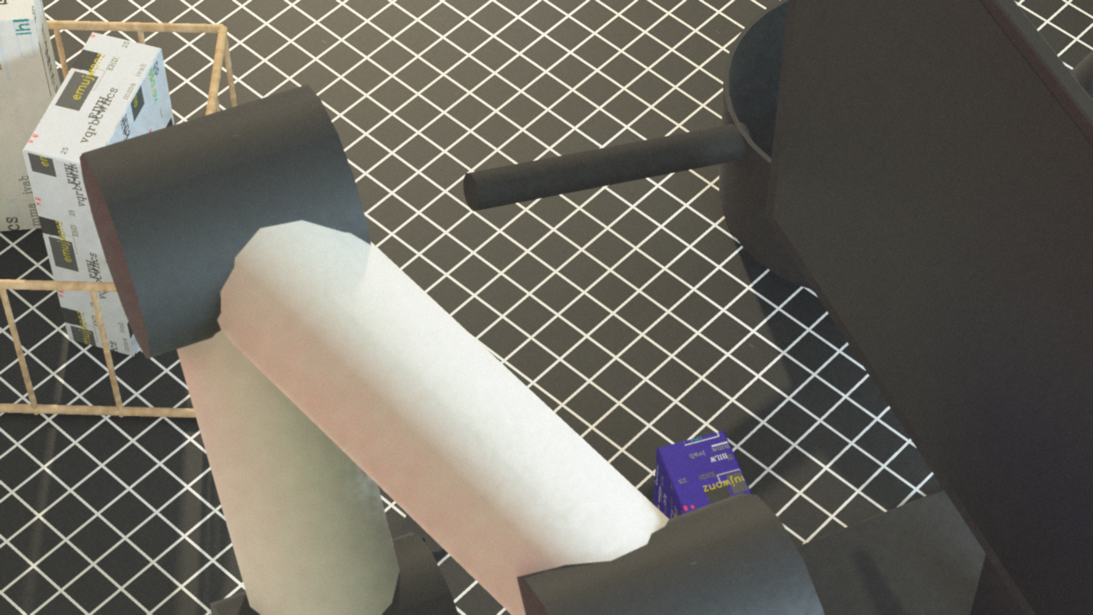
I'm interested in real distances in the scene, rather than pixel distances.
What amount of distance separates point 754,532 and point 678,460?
0.335 meters

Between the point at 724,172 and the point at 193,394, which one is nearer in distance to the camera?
the point at 193,394

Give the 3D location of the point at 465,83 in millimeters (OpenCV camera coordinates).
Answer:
(-51, -143, 1604)

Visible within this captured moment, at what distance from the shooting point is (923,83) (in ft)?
3.776

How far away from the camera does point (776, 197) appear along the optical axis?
54.10 inches

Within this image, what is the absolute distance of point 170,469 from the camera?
1.422 meters

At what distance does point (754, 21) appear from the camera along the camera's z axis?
1.505m

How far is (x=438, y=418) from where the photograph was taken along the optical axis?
1013 millimetres

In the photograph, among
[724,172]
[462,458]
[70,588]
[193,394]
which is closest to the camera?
[462,458]

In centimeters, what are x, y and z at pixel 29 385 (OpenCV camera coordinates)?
(-29.2, 4.4, 142.3)

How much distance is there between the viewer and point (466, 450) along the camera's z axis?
1008 mm

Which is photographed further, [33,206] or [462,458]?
[33,206]

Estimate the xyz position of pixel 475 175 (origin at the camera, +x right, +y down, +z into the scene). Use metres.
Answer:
(-0.039, -0.073, 1.391)

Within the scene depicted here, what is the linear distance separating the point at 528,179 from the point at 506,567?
43.4cm

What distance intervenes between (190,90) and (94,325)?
0.209 m

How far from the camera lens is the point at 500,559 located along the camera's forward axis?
1.001 m

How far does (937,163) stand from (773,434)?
0.309 m

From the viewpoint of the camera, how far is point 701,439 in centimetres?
133.1

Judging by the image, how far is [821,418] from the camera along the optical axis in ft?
4.737

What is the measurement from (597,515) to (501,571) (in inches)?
1.78

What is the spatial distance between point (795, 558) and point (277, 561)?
10.20 inches

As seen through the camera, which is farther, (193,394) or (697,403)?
(697,403)

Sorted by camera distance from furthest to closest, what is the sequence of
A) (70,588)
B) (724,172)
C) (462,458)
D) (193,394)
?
1. (724,172)
2. (70,588)
3. (193,394)
4. (462,458)
